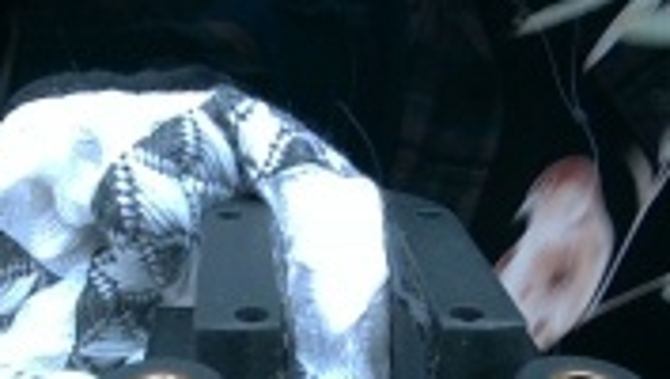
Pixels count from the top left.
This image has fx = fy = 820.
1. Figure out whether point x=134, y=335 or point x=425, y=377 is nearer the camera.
point x=425, y=377
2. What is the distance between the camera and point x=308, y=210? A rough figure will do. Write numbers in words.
ten centimetres
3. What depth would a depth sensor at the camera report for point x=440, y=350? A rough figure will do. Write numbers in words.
eight centimetres
